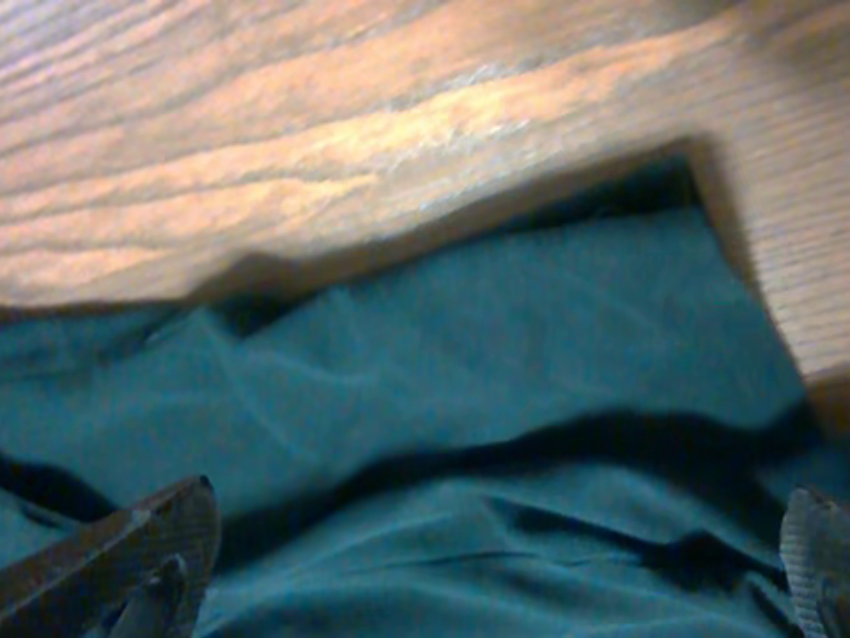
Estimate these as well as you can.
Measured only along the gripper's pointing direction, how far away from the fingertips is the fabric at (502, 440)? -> 11.5cm
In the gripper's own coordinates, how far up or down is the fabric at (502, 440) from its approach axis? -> 6.8cm down
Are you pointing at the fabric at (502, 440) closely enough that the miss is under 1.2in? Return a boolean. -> false
